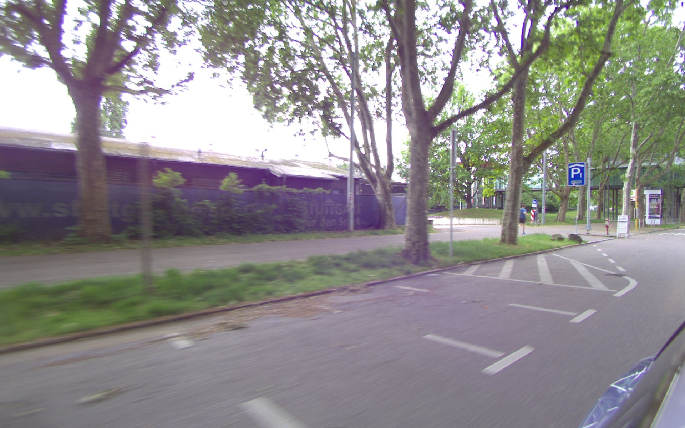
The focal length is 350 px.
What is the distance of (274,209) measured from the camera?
55.7ft

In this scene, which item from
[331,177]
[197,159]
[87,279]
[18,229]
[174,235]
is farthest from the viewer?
[331,177]

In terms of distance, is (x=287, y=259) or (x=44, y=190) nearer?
(x=287, y=259)

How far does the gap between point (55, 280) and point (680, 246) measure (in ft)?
70.5

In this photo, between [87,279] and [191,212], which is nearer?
[87,279]

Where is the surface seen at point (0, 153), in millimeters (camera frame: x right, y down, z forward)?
(-13700, -2219, 14397)

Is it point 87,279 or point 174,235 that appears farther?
point 174,235

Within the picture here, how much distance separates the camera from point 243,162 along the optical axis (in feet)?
71.3

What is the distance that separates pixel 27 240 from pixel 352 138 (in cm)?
1350

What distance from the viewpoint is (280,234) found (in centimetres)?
1591

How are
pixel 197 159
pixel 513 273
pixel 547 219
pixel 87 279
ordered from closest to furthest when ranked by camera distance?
pixel 87 279, pixel 513 273, pixel 197 159, pixel 547 219

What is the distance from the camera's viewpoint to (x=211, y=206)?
1492cm

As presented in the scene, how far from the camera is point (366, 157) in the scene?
2203cm

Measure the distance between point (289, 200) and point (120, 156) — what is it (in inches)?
322

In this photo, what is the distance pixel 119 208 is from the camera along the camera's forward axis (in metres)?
12.9

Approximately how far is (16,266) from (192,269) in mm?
3979

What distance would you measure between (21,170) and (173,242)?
837 cm

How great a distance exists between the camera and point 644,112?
1094 inches

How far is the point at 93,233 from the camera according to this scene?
36.3 feet

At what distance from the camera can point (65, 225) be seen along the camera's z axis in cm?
1184

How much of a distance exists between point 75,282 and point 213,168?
46.5 feet

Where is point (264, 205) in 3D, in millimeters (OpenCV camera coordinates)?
(-3412, -212, 16406)

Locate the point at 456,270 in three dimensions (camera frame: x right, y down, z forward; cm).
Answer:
(346, 170, 1037)
